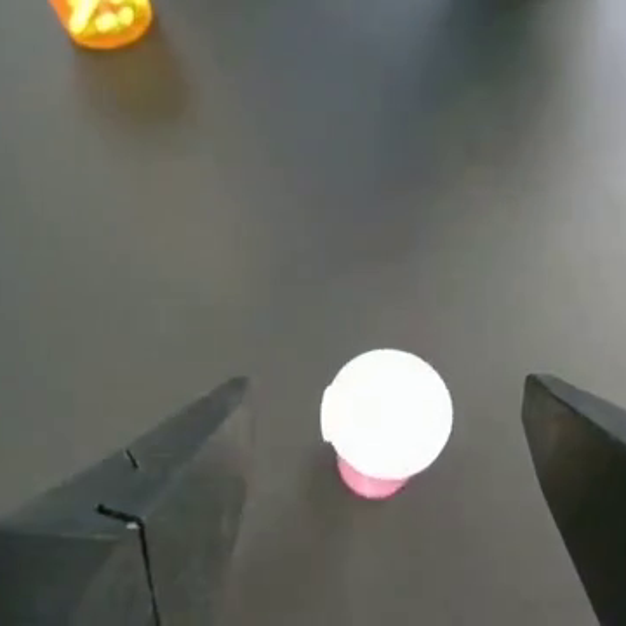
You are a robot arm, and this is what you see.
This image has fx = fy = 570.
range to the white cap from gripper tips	1.0cm
